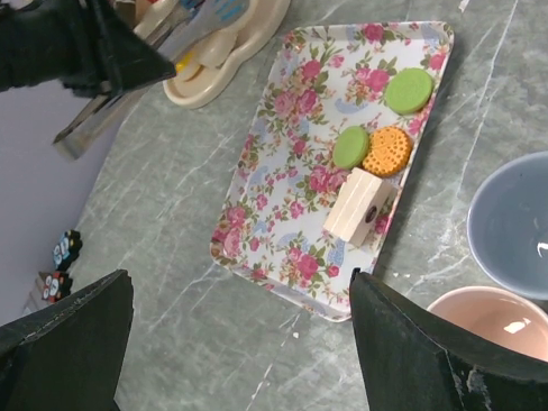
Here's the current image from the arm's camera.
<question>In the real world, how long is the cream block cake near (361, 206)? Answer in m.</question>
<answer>approx. 0.063 m</answer>
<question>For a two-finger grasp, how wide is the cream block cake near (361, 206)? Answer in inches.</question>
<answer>approx. 1.5 in</answer>
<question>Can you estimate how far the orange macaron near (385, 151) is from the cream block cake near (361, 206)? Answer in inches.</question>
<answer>approx. 2.4 in</answer>
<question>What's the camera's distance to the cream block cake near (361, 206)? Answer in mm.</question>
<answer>approx. 400 mm</answer>
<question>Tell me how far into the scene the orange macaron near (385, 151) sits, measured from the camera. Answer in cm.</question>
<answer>approx. 41.3 cm</answer>
